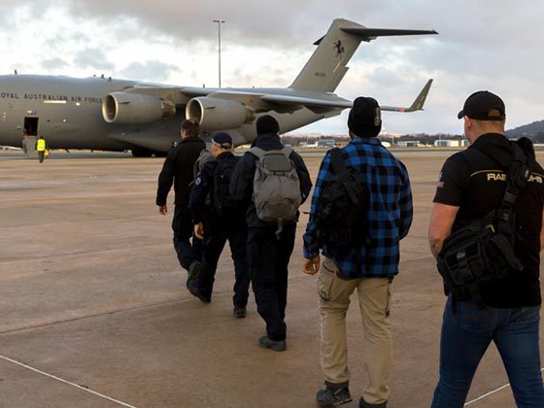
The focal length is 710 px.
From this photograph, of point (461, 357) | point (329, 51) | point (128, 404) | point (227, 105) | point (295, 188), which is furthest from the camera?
point (329, 51)

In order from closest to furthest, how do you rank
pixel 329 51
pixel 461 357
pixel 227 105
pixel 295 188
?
pixel 461 357
pixel 295 188
pixel 227 105
pixel 329 51

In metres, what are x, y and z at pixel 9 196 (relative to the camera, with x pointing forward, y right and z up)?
(14.88, -5.55, 0.15)

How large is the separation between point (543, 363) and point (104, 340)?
2.89m

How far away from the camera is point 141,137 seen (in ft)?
113

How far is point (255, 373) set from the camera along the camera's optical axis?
4284 mm

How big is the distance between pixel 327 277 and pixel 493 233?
3.72 feet

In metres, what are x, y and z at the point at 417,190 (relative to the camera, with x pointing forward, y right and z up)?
(17.00, 3.48, 0.31)

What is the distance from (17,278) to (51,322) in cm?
173

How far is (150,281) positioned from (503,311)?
175 inches

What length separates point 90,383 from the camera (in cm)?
403

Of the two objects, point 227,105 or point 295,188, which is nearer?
point 295,188

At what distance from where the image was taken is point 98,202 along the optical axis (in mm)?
13876

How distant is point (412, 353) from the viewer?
15.3 feet

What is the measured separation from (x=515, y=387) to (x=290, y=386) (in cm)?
147

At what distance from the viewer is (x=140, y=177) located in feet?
69.8

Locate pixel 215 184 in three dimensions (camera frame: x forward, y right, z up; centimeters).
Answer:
(550, -44, 15)

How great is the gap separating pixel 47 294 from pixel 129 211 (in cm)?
632

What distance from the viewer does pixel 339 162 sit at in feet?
12.1

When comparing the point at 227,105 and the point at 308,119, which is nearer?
the point at 227,105

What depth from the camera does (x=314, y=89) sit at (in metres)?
40.2

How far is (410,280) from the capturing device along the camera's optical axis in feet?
22.6

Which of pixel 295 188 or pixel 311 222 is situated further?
pixel 295 188
